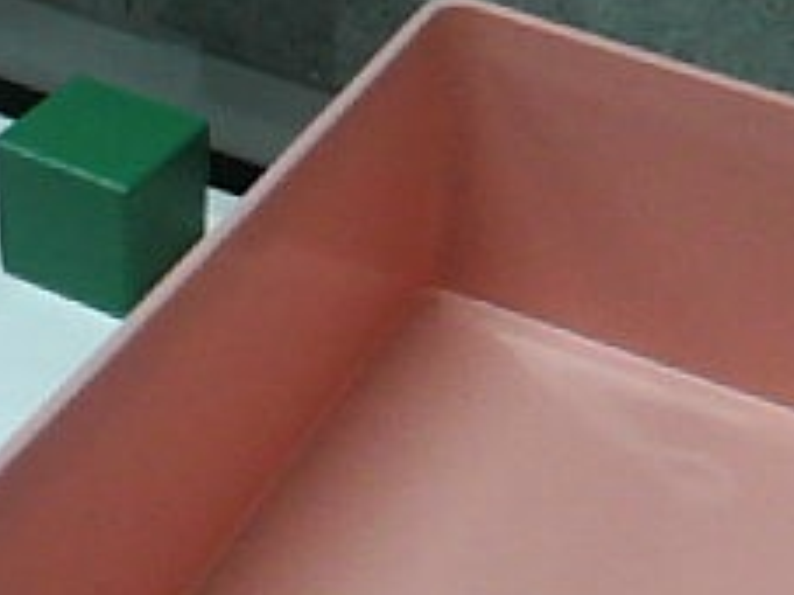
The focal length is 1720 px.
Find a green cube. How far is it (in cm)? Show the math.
Position in the image: (99, 169)
Edge pixels: (61, 292), (130, 94)
Span in the image = √((130 − 61)² + (292 − 94)²) = 210 px
True span ≈ 6.6 cm
Depth = focal length × true span ÷ span in the image = 1720 × 6.6 ÷ 210 = 54.1 cm
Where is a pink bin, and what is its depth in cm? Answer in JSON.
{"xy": [659, 474], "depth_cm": 51.7}
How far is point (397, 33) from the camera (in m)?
0.53
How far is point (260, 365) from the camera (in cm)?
45.5
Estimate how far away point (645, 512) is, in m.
0.50
